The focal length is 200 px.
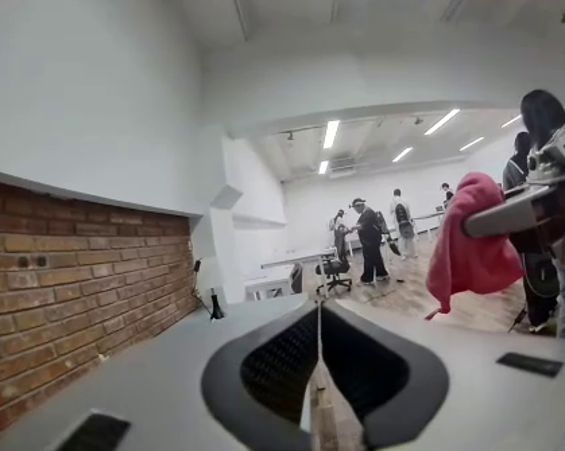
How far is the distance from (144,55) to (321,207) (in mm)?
4713

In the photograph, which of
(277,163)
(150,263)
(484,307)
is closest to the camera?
(150,263)

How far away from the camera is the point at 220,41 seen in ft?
4.880

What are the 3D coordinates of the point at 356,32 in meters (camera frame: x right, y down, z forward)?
(0.693, -1.945, 1.414)

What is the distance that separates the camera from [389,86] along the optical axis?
4.611 feet

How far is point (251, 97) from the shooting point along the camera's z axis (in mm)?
1578

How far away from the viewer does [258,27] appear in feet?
4.766

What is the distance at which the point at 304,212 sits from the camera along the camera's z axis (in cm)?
524.4

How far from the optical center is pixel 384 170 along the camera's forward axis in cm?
465.1

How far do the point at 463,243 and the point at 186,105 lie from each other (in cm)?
180.2

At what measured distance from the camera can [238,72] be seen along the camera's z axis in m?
1.590

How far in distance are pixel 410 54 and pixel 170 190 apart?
2449 mm

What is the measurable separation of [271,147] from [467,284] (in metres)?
4.409

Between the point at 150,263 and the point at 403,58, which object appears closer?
the point at 150,263

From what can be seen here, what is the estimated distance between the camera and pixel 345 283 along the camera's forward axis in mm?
3546

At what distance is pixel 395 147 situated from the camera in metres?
4.289

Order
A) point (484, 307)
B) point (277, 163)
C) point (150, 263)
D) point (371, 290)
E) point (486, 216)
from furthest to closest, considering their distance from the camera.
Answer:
point (277, 163), point (371, 290), point (484, 307), point (150, 263), point (486, 216)

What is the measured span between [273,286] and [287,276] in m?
0.165

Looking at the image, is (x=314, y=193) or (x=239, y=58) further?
(x=314, y=193)

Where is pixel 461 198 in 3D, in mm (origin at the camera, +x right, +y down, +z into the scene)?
(193, -24, 168)

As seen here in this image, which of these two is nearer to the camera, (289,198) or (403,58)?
(403,58)

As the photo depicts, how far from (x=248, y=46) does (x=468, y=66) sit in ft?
7.989

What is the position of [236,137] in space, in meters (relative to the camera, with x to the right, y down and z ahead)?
(-0.446, -0.809, 1.786)
